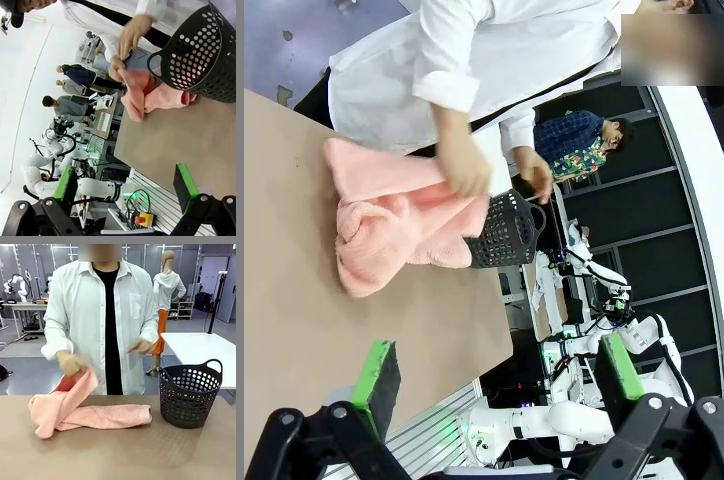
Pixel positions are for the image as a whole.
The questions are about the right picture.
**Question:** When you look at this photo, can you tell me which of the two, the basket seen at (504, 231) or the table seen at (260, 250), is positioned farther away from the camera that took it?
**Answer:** basket

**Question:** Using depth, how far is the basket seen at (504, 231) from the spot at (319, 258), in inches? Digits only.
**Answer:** 22.1

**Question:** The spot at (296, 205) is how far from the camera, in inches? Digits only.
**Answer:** 21.4

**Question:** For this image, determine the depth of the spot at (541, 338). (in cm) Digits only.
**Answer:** 219.8

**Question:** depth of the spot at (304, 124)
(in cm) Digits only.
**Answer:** 58.9

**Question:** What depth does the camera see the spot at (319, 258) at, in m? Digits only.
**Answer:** 0.568

